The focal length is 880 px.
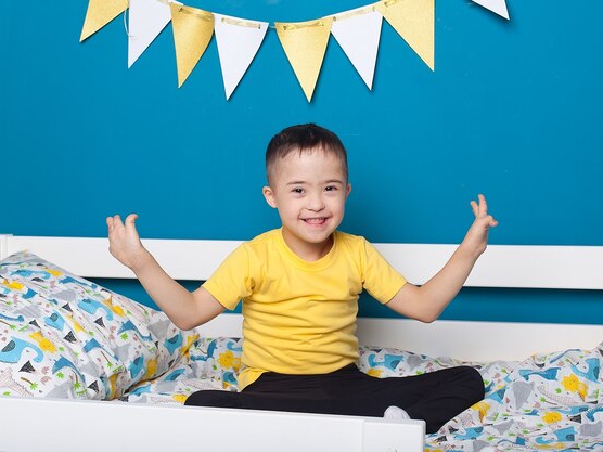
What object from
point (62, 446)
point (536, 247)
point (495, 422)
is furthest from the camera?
point (536, 247)

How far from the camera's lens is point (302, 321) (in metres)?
1.57

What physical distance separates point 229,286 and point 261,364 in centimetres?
17

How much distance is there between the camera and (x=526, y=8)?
1.95m

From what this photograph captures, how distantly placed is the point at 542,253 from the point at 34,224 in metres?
1.24

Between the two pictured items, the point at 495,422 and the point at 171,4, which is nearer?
the point at 495,422

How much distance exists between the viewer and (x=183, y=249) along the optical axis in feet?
6.66

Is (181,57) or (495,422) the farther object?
(181,57)

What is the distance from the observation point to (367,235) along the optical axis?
6.74ft

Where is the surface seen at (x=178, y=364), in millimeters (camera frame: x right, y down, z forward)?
(-254, 286, 1819)

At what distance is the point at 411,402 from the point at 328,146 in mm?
460

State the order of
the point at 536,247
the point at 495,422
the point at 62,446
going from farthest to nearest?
the point at 536,247 → the point at 495,422 → the point at 62,446

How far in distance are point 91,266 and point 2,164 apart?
385 millimetres

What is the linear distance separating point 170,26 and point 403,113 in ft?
1.97

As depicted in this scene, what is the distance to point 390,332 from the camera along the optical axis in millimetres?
1943

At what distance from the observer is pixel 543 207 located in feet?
6.46

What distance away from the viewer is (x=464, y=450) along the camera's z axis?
1248 millimetres

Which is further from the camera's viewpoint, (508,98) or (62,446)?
(508,98)

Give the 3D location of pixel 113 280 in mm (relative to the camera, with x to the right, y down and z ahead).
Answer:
(-464, 134, 2173)

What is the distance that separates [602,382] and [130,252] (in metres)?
0.89

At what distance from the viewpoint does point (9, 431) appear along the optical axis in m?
1.03

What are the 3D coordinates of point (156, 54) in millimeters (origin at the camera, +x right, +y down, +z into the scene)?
(-349, -413, 2123)

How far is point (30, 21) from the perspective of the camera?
218 cm
